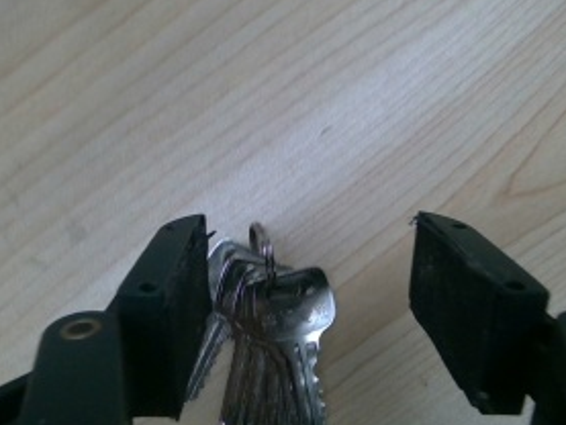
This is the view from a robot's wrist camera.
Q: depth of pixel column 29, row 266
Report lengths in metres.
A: 0.140 meters
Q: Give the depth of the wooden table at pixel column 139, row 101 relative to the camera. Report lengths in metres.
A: 0.144 meters
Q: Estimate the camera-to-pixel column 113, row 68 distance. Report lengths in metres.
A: 0.146 meters
